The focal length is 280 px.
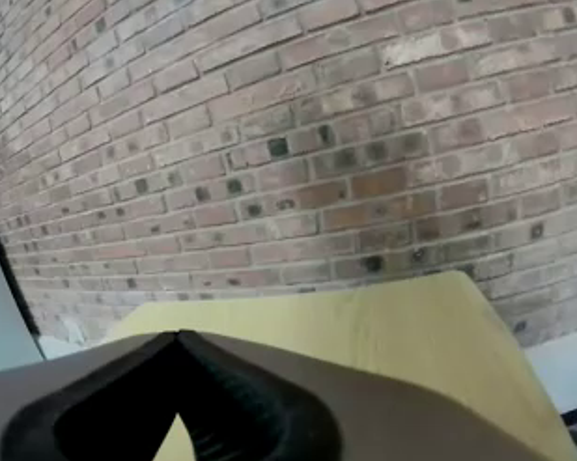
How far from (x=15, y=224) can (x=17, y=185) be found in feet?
0.680

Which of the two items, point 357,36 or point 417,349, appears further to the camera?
point 357,36

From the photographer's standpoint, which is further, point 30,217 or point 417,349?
point 30,217

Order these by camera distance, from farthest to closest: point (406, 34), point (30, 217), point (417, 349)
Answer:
point (30, 217)
point (406, 34)
point (417, 349)

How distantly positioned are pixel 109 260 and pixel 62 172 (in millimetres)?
345

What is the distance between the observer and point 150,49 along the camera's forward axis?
0.541 metres

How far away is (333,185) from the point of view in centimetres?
62.5

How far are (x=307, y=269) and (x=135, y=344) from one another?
2.036 ft

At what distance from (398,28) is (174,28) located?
0.489 metres

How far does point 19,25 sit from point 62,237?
0.834 m

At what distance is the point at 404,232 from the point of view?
2.107 feet

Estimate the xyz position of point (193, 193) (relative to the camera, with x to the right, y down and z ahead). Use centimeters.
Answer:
(-23.2, -9.2, 67.0)

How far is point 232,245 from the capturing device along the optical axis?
708 millimetres

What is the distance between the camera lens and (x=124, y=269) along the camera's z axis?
795mm

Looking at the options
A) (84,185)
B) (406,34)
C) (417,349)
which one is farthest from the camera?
(84,185)

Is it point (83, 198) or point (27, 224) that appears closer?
point (83, 198)

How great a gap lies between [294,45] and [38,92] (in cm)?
83.3

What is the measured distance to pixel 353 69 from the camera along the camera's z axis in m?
0.535

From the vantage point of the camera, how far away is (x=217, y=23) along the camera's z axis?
514mm

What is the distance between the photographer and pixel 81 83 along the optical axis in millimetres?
583

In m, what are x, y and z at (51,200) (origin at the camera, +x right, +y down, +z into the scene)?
(-0.822, -0.087, 0.748)

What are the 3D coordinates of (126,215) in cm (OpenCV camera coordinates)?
(-46.3, -3.5, 72.0)

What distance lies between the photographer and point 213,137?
612 mm
